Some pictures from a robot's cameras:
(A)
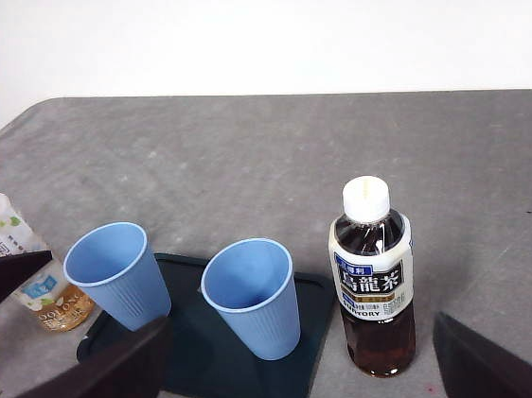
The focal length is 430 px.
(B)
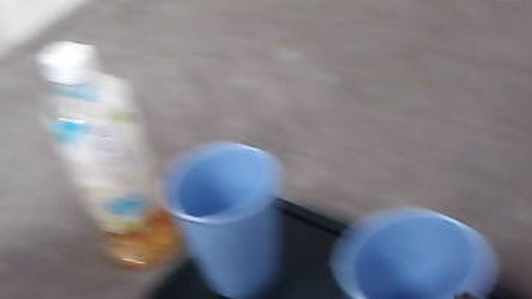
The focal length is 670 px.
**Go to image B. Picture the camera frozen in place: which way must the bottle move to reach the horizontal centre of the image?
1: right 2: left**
1: right

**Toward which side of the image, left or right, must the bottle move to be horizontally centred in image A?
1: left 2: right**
1: left

